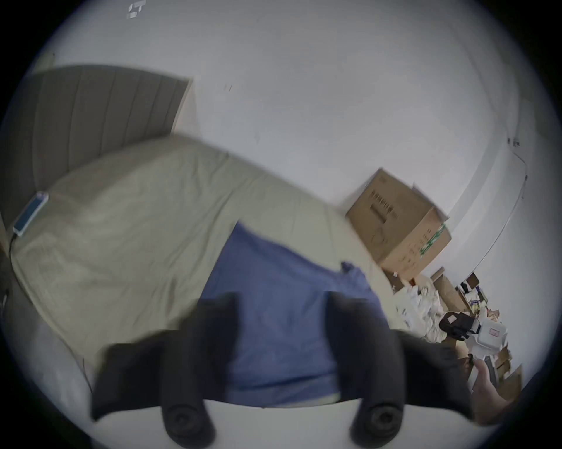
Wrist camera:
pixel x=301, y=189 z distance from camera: 120.9 cm
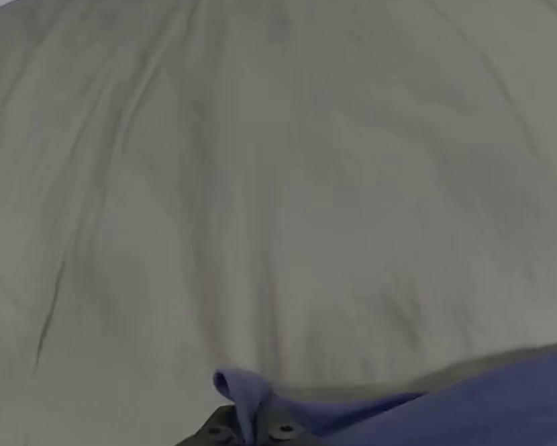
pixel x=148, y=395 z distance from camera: 12.8 cm
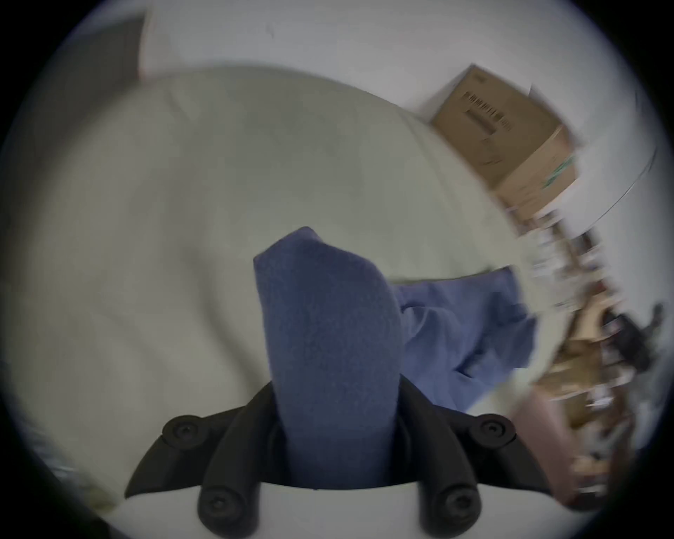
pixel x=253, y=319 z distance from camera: 14.0 cm
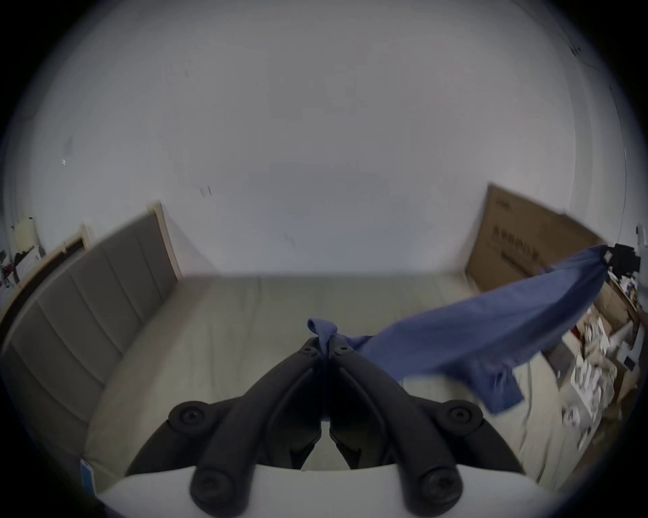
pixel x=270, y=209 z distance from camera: 69.1 cm
